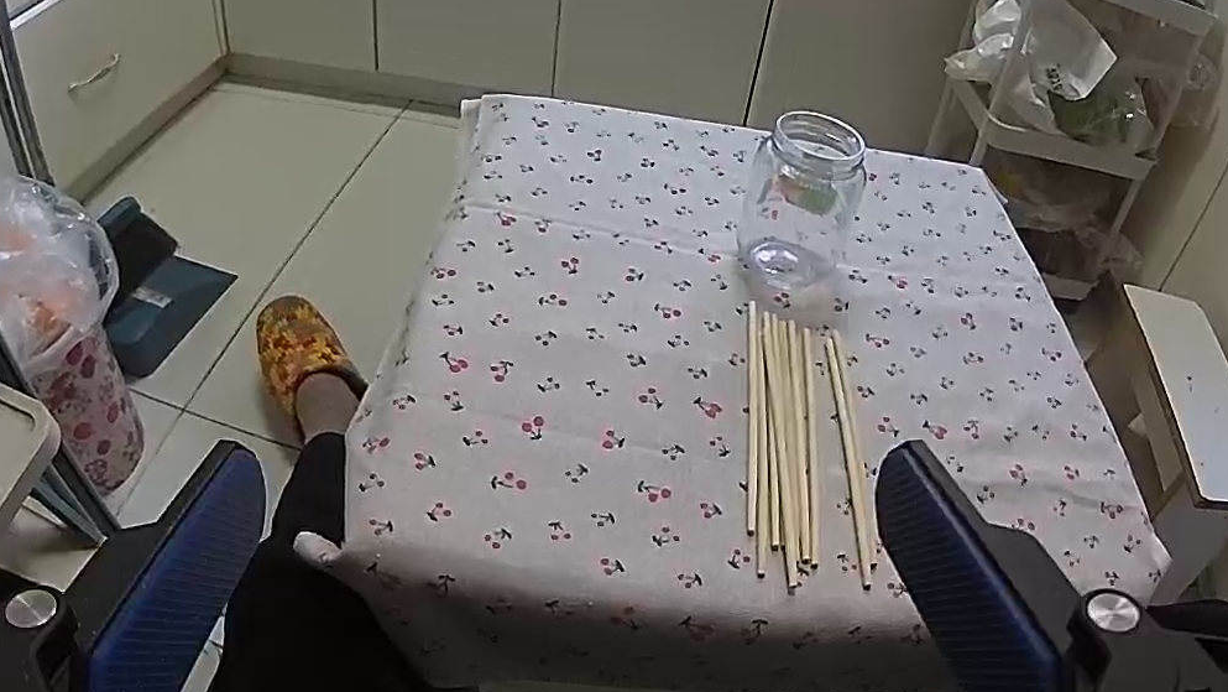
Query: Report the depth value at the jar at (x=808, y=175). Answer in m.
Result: 0.501 m.
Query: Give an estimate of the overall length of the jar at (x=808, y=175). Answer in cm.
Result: 12.8 cm.
